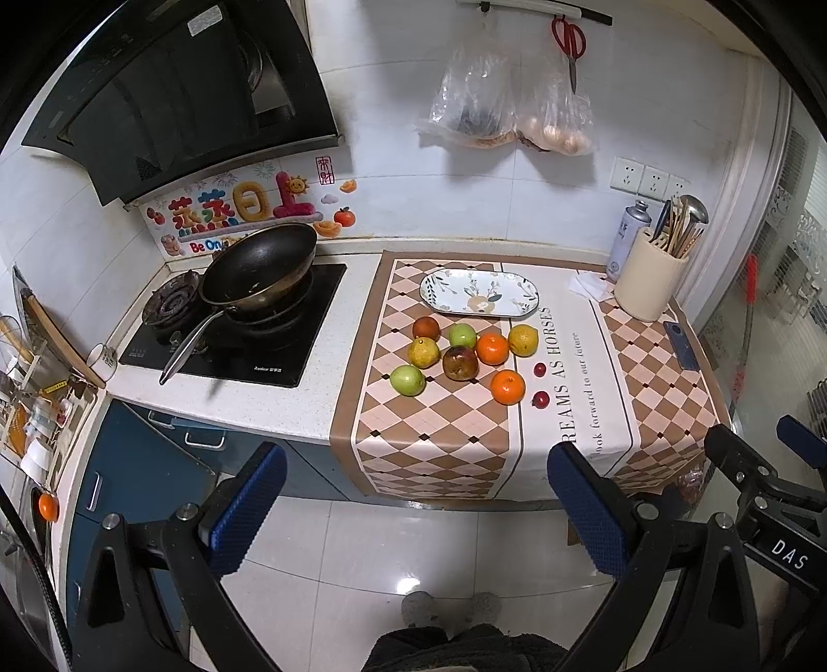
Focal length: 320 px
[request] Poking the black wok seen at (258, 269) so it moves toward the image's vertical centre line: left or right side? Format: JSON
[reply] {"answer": "left"}
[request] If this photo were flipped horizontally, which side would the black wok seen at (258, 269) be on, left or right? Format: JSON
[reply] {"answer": "right"}
